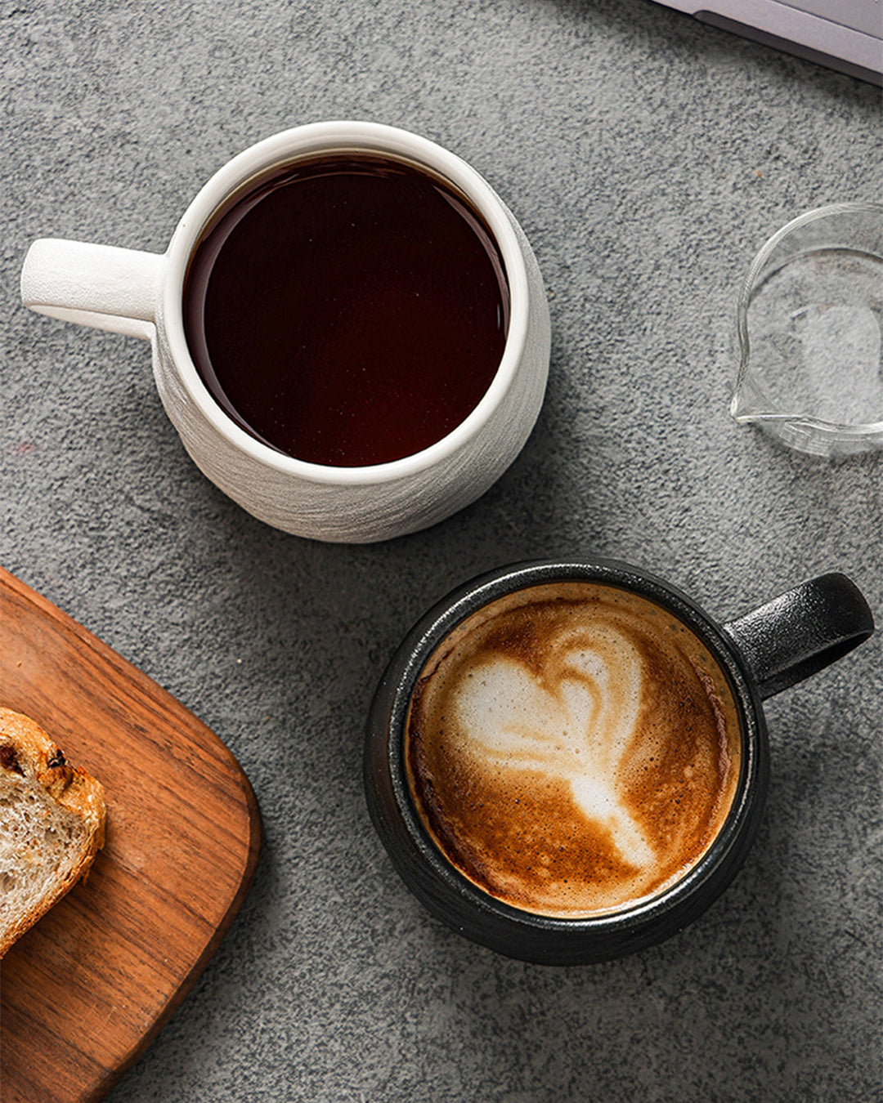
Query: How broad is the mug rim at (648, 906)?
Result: The mug rim at (648, 906): about 0.090 m.
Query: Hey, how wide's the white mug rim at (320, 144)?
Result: Somewhere near 0.080 m.
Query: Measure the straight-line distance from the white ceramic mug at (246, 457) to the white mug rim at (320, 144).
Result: roughly 0.072 m
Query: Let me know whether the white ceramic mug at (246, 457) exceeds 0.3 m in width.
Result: No
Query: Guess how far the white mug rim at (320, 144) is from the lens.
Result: Maybe 0.373 m.
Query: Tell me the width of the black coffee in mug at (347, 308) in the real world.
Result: That'd be about 0.074 m.
